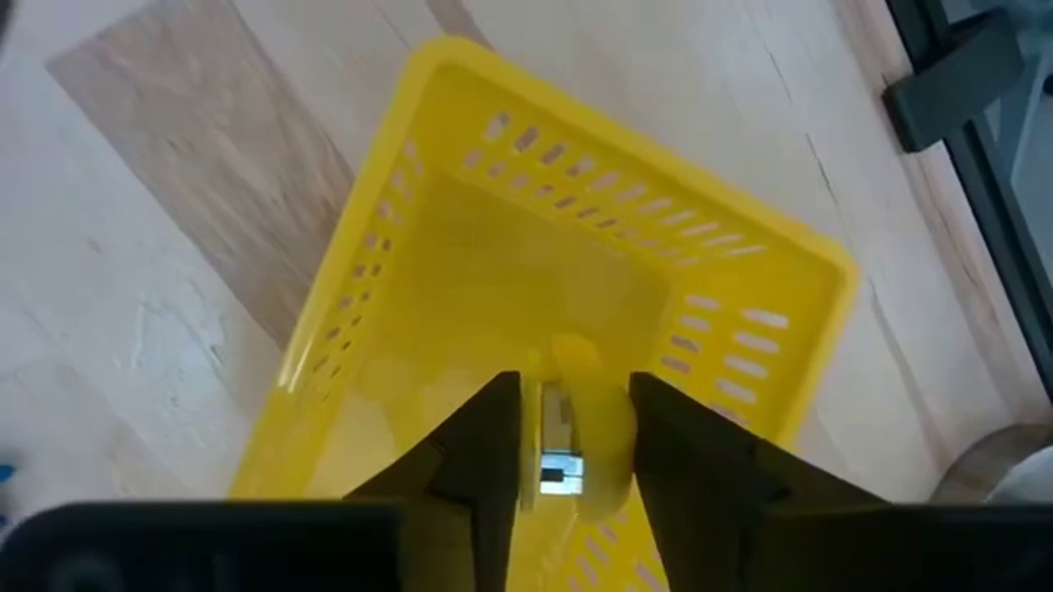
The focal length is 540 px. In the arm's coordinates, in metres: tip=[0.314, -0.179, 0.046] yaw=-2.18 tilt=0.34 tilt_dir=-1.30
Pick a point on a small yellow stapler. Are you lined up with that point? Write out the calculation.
Small yellow stapler: pixel (573, 418)
Spot straight below the gripper: (579, 394)
Offset right in the picture ≈ -0.004 m
Offset up in the picture ≈ -0.001 m
Picture right, in the arm's axes = (cos(yaw), sin(yaw)) = (cos(-2.18), sin(-2.18)) = (-0.572, -0.820)
Picture up, in the arm's axes = (-sin(yaw), cos(yaw)) = (0.820, -0.572)
Move = offset right · picture right + offset up · picture up = -0.004 · (-0.572, -0.820) + (-0.001) · (0.820, -0.572) = (0.001, 0.004) m
Target = tip + move = (0.314, -0.179) + (0.001, 0.004) = (0.315, -0.175) m
Length of the move = √(0.001² + 0.004²) = 0.004 m
Lined up (within 0.02 m)? 0.004 < 0.02, so yes
